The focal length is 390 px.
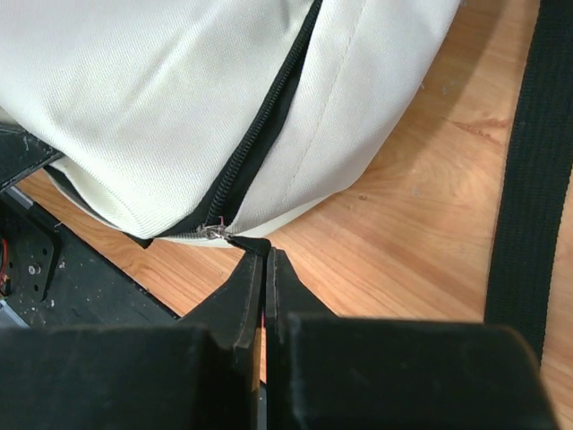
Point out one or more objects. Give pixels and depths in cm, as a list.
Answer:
- loose black strap [542,161]: 18.3 cm

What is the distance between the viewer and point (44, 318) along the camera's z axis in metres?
0.348

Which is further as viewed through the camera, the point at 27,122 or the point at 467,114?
the point at 467,114

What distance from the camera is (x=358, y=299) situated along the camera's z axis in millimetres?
228

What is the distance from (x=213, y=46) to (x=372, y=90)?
2.62 inches

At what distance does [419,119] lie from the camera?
20.2cm

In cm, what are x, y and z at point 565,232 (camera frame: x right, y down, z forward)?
(12.9, 0.8, 18.4)

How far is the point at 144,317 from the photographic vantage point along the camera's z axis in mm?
299

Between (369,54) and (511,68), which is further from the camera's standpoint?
(511,68)

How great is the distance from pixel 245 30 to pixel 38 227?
285 mm

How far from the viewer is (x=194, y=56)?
0.154 meters

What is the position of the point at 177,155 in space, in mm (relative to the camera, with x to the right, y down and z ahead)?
(-44, -24, 152)

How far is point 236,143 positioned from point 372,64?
0.201 ft

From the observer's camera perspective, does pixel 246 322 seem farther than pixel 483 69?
No

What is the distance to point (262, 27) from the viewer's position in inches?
6.16

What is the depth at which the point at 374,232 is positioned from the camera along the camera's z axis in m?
0.219

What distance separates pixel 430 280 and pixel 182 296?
17.3 centimetres

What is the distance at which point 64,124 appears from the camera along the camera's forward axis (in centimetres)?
15.5
